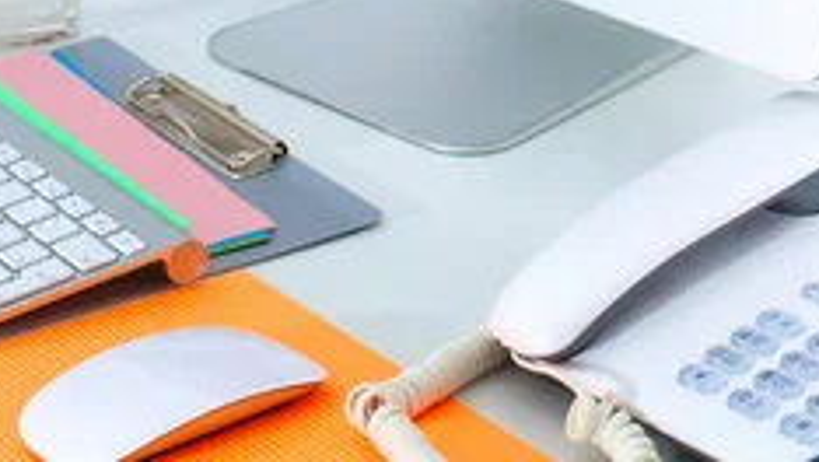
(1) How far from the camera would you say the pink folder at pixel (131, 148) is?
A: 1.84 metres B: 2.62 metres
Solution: A
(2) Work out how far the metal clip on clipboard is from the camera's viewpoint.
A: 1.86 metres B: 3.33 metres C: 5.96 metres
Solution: A
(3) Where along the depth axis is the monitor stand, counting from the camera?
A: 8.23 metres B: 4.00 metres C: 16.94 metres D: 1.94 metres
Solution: D
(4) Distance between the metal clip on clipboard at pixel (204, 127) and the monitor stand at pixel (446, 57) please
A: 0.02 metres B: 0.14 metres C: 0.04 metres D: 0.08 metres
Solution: B
